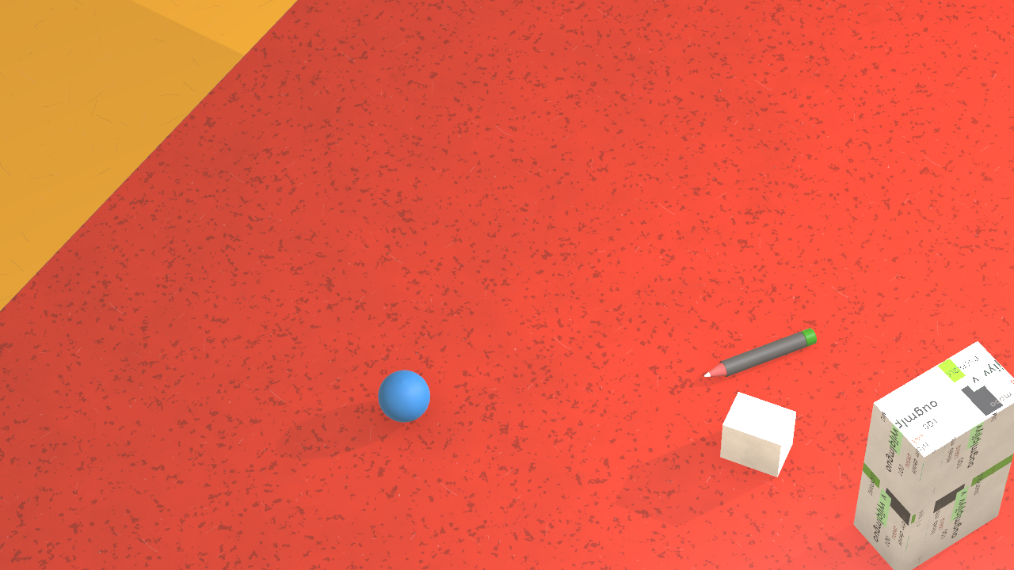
[request] How far is the ball located at x=404, y=396 away from the box located at x=937, y=458? (in feet)
[reply] about 1.5 feet
[request] How far apart, point to point, are the marker located at x=764, y=354 and the block located at x=757, y=434? (in feet)
[reply] about 0.4 feet
[request] What's the distance to the ball located at x=404, y=396 from the camera position? (in feet)
[reply] about 6.5 feet
[request] For a two-finger grasp, how wide is the block located at x=757, y=434? (in feet)
[reply] about 0.2 feet
[request] Let me know whether the ball located at x=404, y=396 exceeds 0.3 feet in width. Write 1 for yes and 0 for no.
[reply] 0
